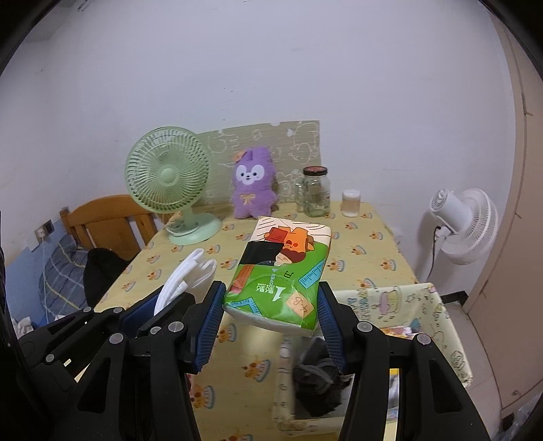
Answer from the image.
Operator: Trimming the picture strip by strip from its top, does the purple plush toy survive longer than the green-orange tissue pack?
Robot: No
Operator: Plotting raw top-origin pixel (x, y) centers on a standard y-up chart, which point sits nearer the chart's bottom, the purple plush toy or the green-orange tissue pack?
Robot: The purple plush toy
